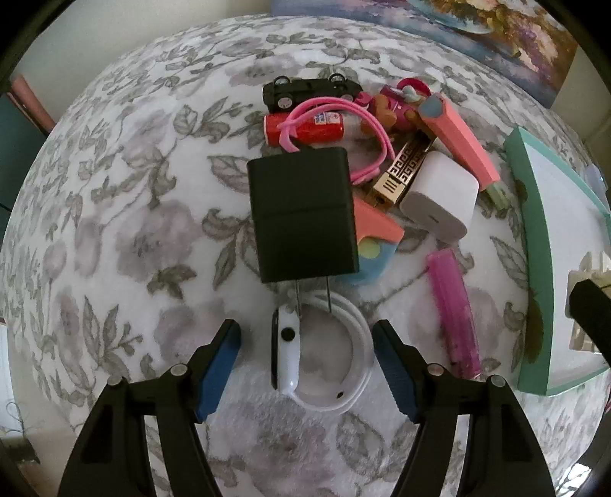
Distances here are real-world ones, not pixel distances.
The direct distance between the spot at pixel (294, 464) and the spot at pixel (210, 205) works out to 16.9 cm.
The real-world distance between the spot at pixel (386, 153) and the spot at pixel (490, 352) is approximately 14.3 cm.
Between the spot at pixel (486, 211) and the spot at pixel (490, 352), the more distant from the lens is the spot at pixel (486, 211).
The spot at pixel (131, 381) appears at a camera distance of 11.2 cm.
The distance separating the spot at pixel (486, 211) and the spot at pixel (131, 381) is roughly 28.2 cm.
